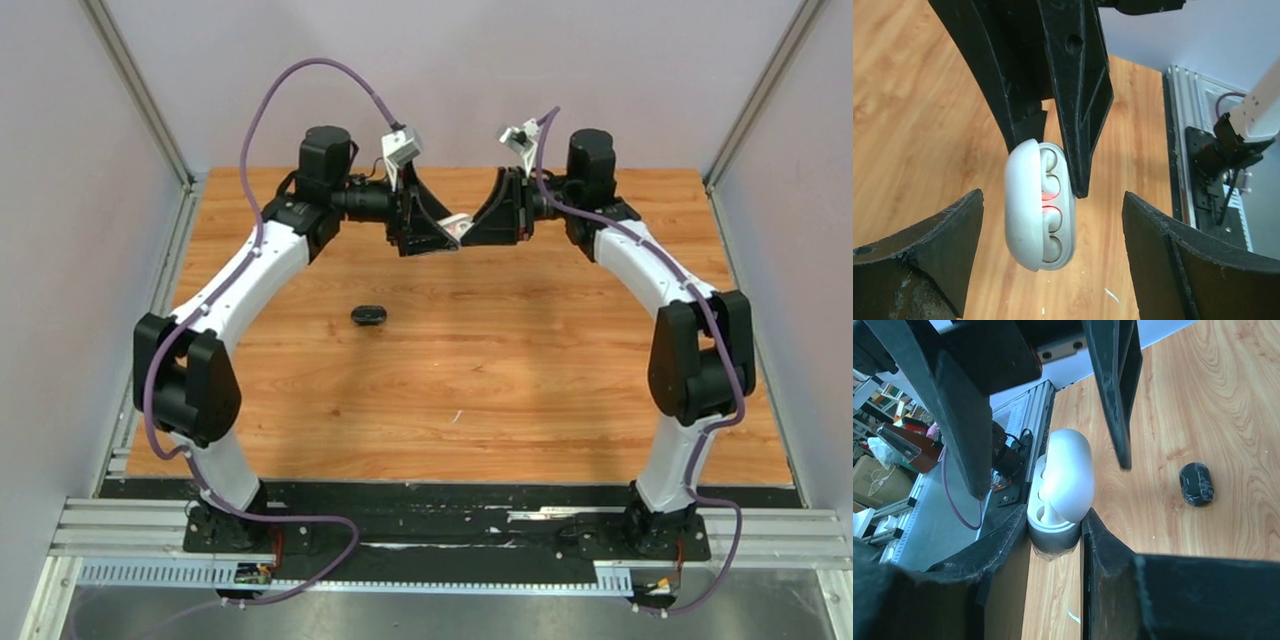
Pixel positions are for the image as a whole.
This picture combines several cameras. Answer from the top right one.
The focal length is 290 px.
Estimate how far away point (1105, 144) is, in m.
0.560
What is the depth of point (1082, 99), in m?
0.160
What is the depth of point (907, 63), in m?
0.518
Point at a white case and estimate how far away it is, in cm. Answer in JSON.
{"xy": [1024, 207], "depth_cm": 12.8}
